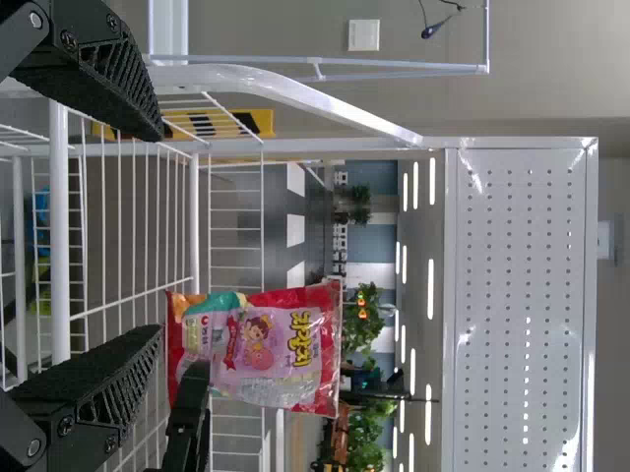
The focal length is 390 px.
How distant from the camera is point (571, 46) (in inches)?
54.98

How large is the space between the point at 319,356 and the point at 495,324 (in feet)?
0.768

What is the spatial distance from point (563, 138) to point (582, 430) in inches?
14.93

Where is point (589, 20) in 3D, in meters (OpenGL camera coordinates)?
(0.993, 0.768, -1.385)

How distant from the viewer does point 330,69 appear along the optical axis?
1476 mm

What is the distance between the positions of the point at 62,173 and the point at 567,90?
1652mm

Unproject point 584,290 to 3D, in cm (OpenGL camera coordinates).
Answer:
(34.8, -7.5, -49.3)

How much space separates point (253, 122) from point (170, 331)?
1245mm

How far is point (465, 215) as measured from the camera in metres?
0.503

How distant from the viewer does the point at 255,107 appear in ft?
5.146

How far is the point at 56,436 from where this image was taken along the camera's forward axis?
0.333 feet

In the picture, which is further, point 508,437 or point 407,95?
point 407,95

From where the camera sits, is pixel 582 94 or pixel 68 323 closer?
pixel 68 323

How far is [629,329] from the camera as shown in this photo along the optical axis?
2.220 m

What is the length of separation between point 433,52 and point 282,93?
4.551 ft

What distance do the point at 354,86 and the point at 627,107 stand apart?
987mm

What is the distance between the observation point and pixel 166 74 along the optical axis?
0.274 meters

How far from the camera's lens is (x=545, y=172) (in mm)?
492

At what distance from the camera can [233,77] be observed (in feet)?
0.906

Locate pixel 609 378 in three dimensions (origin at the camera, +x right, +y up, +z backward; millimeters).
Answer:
(1737, -860, -2250)

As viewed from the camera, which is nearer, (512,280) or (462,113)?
(512,280)

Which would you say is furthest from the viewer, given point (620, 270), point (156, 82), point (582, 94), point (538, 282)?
point (620, 270)

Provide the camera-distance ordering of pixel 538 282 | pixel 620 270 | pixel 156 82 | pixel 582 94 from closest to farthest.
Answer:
pixel 156 82, pixel 538 282, pixel 582 94, pixel 620 270
